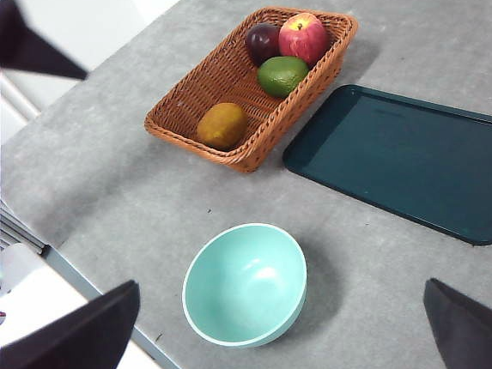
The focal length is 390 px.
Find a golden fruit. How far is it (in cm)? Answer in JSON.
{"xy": [223, 124], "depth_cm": 49.9}
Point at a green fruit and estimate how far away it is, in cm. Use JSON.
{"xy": [282, 75], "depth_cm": 51.4}
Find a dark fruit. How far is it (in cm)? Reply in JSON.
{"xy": [263, 41], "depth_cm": 55.8}
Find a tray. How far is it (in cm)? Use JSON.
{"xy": [416, 161], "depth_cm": 44.1}
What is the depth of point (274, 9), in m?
0.602
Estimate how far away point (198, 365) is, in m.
0.377
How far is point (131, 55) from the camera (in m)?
0.781
